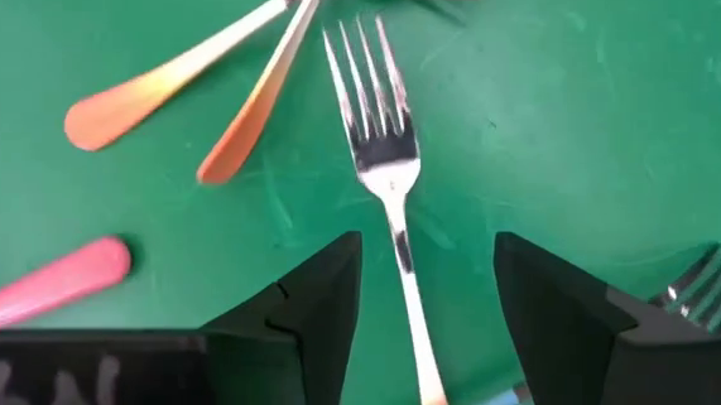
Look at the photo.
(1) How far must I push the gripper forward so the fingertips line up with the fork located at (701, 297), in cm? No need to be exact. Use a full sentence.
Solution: The approach-axis offset between the TCP and the fork located at (701, 297) is 3 centimetres.
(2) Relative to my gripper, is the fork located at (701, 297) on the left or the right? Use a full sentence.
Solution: In this image, the fork located at (701, 297) sits on the gripper's right.
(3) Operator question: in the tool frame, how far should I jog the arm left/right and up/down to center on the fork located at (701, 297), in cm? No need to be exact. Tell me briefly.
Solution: Move 10 centimetres right and 4 centimetres down.
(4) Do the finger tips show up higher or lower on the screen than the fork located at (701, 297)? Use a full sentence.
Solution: In the photo, the finger tips appear higher than the fork located at (701, 297).
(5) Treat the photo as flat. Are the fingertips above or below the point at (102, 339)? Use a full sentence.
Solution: In the photo, the fingertips are above the point at (102, 339).
